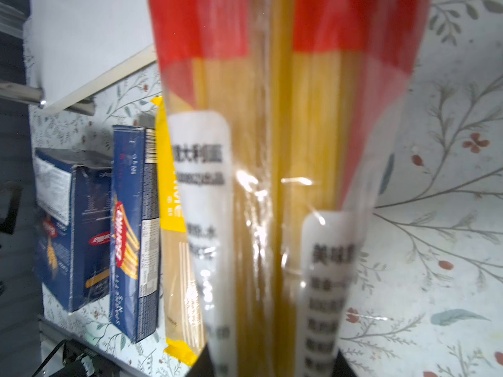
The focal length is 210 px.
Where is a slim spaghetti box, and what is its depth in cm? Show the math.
Location: (135, 221)
Edge pixels: (133, 342), (136, 127)
Size in pixels = √((136 − 133)² + (342 − 127)²) = 215 px
Real size ≈ 26.4 cm
Distance = focal length × real size ÷ size in pixels = 210 × 26.4 ÷ 215 = 25.8 cm
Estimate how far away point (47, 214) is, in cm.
30.3
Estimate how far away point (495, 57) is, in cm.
13.2
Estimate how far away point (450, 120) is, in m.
0.144
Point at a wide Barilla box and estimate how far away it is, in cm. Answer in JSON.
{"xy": [73, 176], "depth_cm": 26.3}
